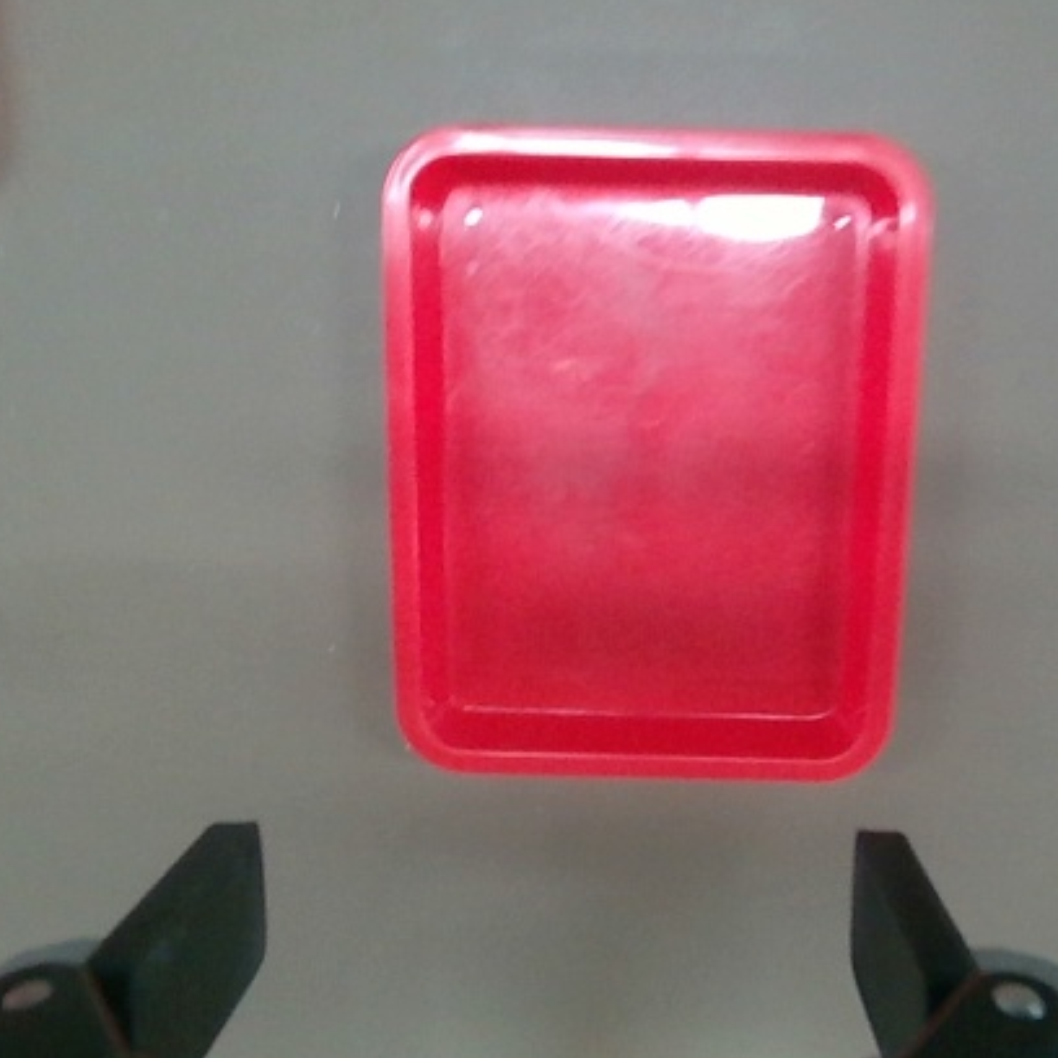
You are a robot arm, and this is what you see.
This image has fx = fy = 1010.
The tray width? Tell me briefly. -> Looks like 10.5 inches.
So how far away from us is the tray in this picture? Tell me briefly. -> About 21.1 inches from the camera.
